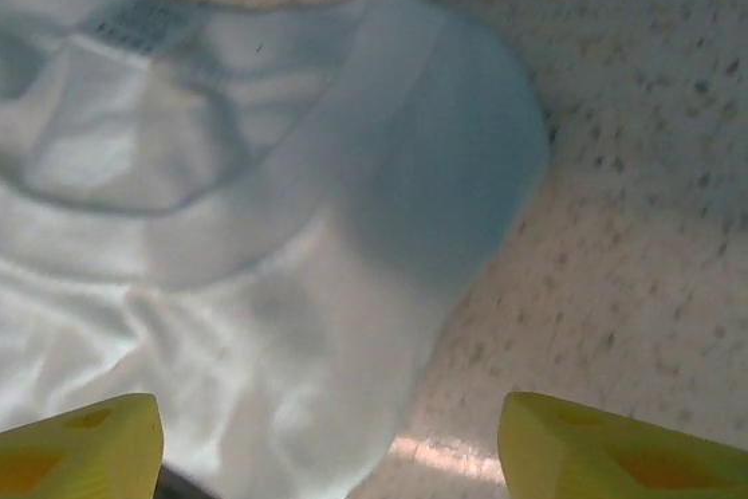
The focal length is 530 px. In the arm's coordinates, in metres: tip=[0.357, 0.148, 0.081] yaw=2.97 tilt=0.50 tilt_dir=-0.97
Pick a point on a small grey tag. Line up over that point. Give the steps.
Small grey tag: at (138, 24)
Spot straight below the gripper: (403, 324)
Gap right in the picture ≈ -0.090 m
Gap up in the picture ≈ 0.093 m
Picture right, in the arm's axes = (cos(yaw), sin(yaw)) = (cos(2.97), sin(2.97)) = (-0.985, 0.171)
Picture up, in the arm's axes = (-sin(yaw), cos(yaw)) = (-0.171, -0.985)
Move = gap right × picture right + gap up × picture up = -0.090 × (-0.985, 0.171) + 0.093 × (-0.171, -0.985) = (0.073, -0.107) m
New position = tip + move = (0.357, 0.148) + (0.073, -0.107) = (0.430, 0.041) m
Length of the move = √(0.073² + (-0.107)²) = 0.130 m
Lined up to begin with (within 0.02 m)? 0.130 ≥ 0.02, so no
